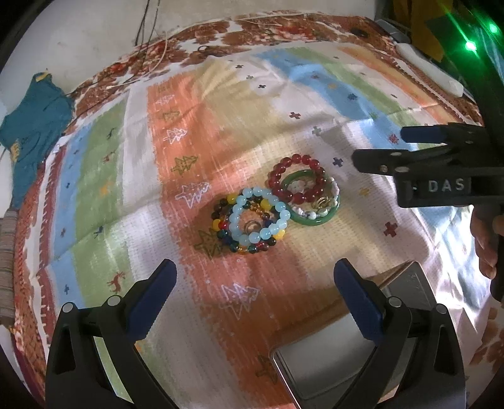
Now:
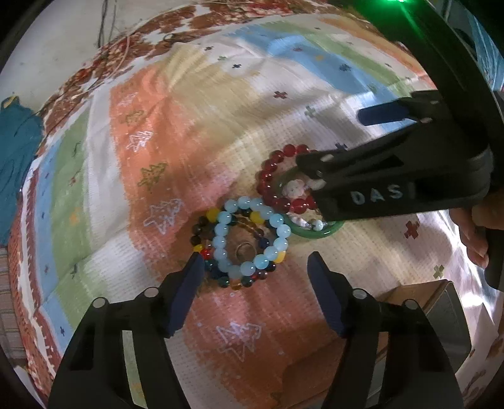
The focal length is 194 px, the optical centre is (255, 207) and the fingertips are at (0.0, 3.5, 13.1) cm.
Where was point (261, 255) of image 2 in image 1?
[266, 228]
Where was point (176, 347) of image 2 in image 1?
[182, 300]
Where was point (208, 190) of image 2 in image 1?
[230, 179]
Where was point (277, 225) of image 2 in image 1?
[281, 210]
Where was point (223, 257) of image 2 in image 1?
[236, 229]
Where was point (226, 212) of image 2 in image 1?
[243, 196]
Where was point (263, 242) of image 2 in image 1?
[268, 223]
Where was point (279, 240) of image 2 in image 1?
[281, 220]
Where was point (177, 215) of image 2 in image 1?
[204, 194]
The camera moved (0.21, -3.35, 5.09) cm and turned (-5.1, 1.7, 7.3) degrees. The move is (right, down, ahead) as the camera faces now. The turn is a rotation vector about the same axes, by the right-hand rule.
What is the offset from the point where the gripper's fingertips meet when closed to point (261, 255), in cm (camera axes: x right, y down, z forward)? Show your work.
Match in image 1: (266, 228)
Lens distortion: small
Without the rotation = (266, 228) rotated by (5.1, -1.7, -7.3) degrees = (262, 209)
Disparity in y = 209 - 255 = -46 px
Pixels from centre = 209 - 207 = 2 px
Depth = (focal length * move down - pixels from centre * move ahead) / disparity = (194 * (-3.35) - 2 * 5.09) / (-46) = (-649.9 - 10.18) / (-46) = -660.08 / (-46) = 14.3 cm
Right of the camera = (x - centre x) * depth / focal length = (261 - 255) * 14.3 / 194 = 0.4 cm
Down from the camera = (y - centre y) * depth / focal length = (255 - 207) * 14.3 / 194 = 3.5 cm
Offset = (right, down, depth) - fingertips = (0.4, 3.5, 14.3) - (0.0, 3.5, 13.1) = (0.4, 0.0, 1.2) cm
Between the fingers? maybe
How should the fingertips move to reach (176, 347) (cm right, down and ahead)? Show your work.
Match in image 1: (182, 300)
Lens distortion: too large to triangulate
Depth by eye: about 12.8 cm
Right of the camera: about -7.0 cm
Down from the camera: about 12.4 cm
Offset = (right, down, depth) - fingertips = (-7.0, 12.4, 12.8) - (0.0, 3.5, 13.1) = (-7.0, 8.9, -0.3) cm
Between the fingers? no
